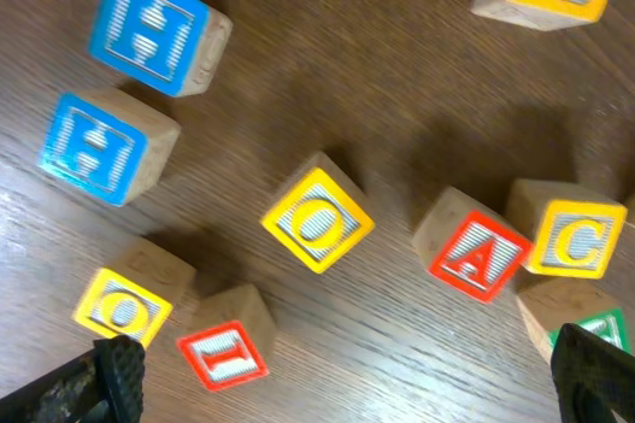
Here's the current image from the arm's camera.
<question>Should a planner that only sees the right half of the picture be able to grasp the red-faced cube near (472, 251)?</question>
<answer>Yes</answer>
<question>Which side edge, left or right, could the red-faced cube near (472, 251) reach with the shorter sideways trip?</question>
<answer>Right</answer>
